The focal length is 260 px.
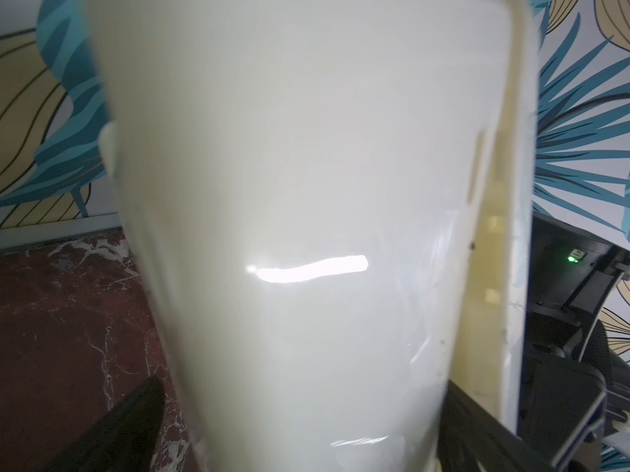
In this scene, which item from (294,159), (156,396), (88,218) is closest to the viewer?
(294,159)

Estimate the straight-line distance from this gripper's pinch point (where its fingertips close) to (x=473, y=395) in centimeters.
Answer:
6.8

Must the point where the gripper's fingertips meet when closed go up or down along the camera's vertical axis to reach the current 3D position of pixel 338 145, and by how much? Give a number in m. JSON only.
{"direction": "up", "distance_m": 0.066}

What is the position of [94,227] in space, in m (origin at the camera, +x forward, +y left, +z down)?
(0.341, 0.306, -0.011)

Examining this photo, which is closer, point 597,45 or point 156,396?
point 156,396

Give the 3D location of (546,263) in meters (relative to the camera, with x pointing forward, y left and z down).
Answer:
(0.203, -0.163, 0.018)

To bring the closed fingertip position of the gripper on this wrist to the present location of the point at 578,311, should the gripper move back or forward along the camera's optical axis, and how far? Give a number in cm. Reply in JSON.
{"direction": "forward", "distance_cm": 11.3}

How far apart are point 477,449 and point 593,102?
695 millimetres

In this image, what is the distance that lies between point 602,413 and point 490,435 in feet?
0.308

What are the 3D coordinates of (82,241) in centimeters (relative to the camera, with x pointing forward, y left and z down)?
(30.3, 28.8, 0.7)

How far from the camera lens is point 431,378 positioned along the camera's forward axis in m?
0.082

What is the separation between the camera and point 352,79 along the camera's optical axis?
5.0cm

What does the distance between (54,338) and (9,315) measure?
0.041 m

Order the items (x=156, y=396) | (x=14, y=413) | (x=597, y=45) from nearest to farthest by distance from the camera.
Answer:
(x=156, y=396), (x=14, y=413), (x=597, y=45)

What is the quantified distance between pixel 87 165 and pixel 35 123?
2.96 inches

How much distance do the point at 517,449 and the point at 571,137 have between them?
26.57 inches

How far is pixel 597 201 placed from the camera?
1.786ft

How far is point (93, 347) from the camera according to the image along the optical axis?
26.1cm

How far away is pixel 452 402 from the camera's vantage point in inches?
3.30

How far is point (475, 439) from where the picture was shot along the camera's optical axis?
0.074 m

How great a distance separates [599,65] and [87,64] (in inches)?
30.06

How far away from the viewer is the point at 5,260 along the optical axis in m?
0.236

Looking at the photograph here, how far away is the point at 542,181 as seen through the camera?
1.848 ft

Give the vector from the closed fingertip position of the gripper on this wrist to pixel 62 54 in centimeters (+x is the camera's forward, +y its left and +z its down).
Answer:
(8.6, 18.0, -17.7)

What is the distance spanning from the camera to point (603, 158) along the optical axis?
1.740ft

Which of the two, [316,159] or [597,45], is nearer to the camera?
[316,159]
